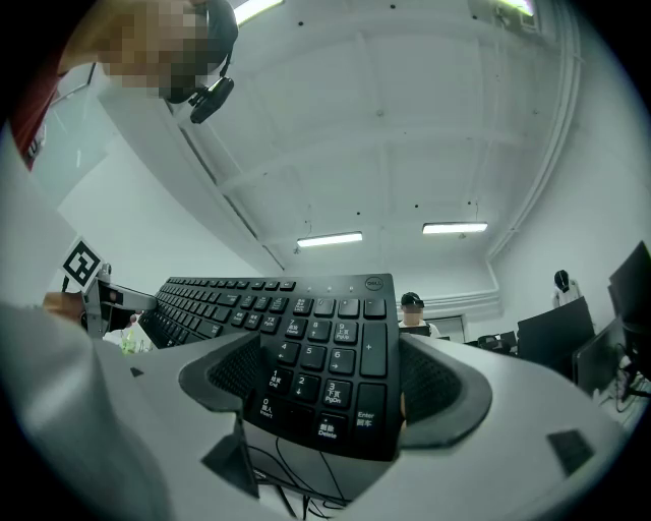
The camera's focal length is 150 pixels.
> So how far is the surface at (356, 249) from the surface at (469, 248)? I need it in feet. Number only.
9.0
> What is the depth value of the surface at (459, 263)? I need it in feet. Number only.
9.5
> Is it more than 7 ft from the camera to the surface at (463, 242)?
Yes
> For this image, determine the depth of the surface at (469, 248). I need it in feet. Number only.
9.3
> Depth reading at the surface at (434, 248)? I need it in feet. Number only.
10.2
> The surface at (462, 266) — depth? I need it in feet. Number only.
9.3
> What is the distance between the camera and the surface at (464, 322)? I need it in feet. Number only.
8.5
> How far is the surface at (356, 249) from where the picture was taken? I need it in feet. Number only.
11.7
